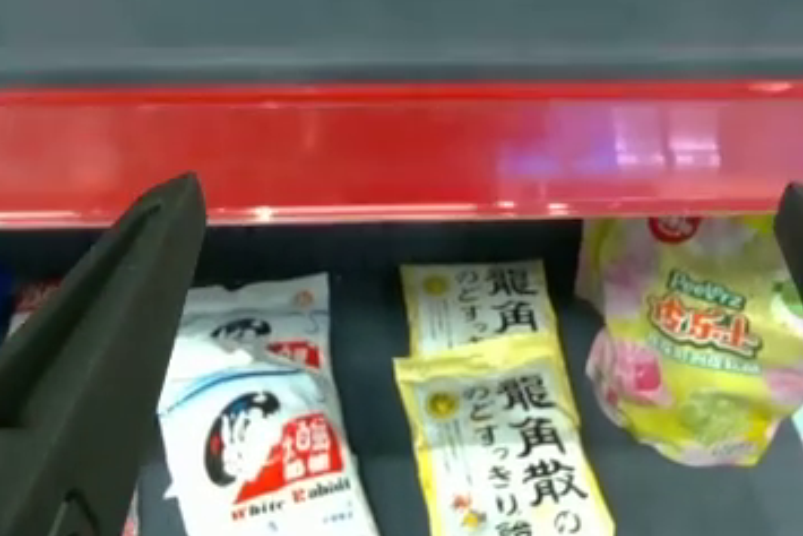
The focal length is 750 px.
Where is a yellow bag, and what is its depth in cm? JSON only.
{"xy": [519, 514], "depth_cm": 44.7}
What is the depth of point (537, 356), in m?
0.523
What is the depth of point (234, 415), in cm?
44.8
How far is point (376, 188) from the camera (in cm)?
19.4
